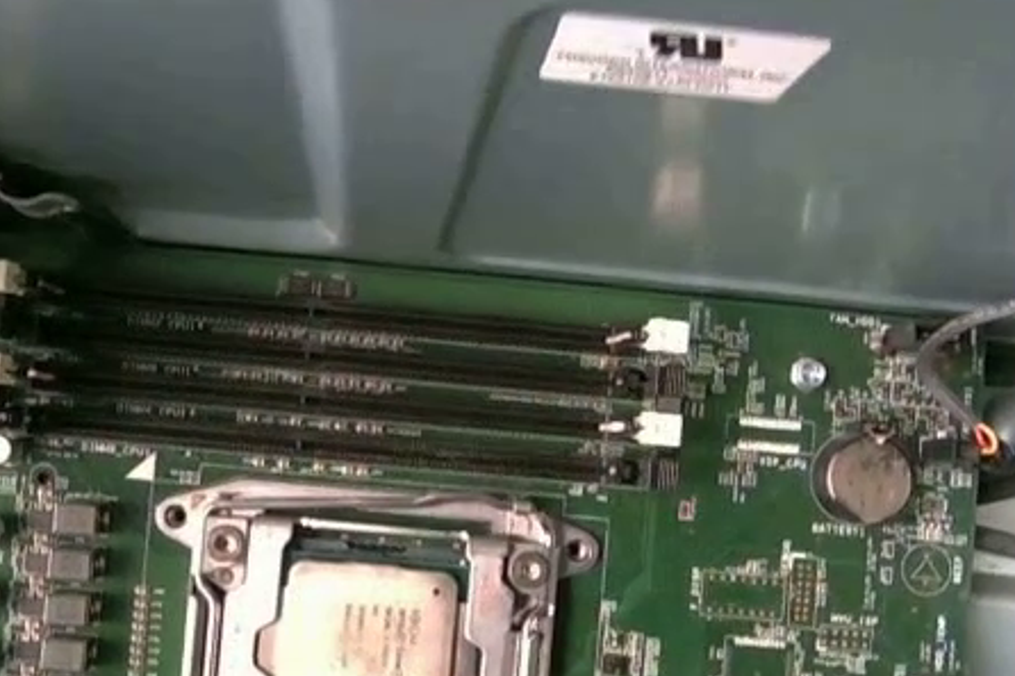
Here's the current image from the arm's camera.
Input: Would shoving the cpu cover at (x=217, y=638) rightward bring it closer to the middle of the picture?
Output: yes
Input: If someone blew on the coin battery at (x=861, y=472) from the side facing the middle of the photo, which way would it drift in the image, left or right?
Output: right
